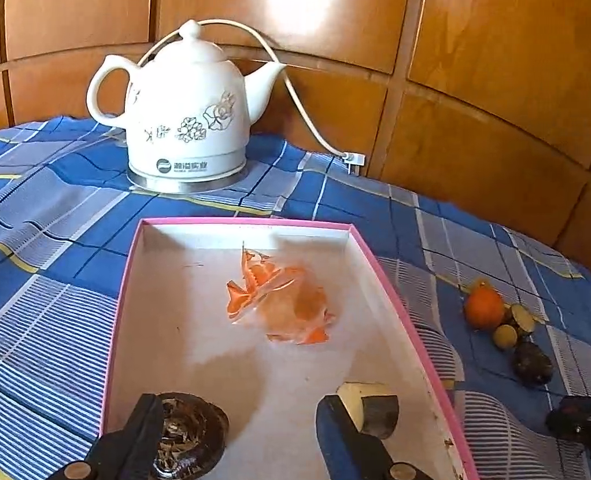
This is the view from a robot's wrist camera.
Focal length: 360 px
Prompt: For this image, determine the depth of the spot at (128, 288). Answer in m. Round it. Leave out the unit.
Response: 0.21

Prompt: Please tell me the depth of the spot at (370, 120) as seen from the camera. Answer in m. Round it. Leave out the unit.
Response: 0.52

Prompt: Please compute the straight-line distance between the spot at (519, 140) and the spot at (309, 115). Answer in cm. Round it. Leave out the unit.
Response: 34

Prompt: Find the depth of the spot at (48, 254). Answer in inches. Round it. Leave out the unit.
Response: 10

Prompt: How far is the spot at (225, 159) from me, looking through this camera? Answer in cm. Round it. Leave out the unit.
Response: 40

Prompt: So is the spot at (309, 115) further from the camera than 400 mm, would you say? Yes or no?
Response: Yes

